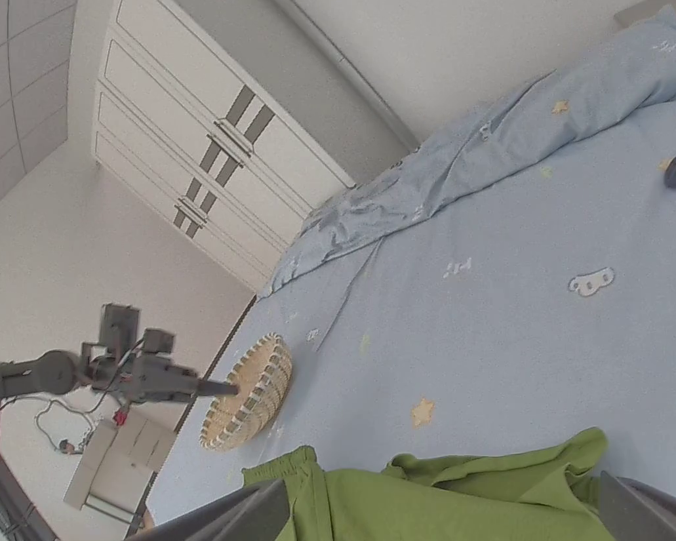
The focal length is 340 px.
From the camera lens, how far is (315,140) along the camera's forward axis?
146.1 cm

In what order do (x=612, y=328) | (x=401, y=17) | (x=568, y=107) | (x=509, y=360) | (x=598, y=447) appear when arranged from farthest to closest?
(x=401, y=17) → (x=568, y=107) → (x=509, y=360) → (x=612, y=328) → (x=598, y=447)

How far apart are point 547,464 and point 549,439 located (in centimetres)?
3.2

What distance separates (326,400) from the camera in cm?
53.9

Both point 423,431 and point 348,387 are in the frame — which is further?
point 348,387

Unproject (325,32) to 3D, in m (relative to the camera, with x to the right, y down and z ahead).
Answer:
(-0.121, -1.184, 1.575)

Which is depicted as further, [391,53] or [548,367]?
[391,53]

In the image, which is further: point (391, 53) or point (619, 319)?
point (391, 53)

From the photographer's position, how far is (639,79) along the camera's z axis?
37.7 cm

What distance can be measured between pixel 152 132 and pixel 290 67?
35.74 inches

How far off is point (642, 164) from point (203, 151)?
1905 mm

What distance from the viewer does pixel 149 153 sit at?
78.96 inches

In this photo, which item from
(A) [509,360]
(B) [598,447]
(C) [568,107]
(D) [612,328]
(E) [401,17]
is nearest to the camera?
(B) [598,447]

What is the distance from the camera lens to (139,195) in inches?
95.24

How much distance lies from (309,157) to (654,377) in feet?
5.008

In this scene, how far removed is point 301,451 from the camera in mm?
372

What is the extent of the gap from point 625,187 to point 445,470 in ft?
1.319

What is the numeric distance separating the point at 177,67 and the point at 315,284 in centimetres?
127.2

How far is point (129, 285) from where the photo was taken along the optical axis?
3098 mm

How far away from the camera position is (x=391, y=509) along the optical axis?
10.01 inches

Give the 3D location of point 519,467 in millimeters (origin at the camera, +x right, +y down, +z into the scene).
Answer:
(134, 152, 208)

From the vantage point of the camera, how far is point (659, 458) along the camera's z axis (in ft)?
0.453

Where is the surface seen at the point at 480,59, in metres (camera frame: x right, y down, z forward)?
(0.576, -0.968, 1.318)
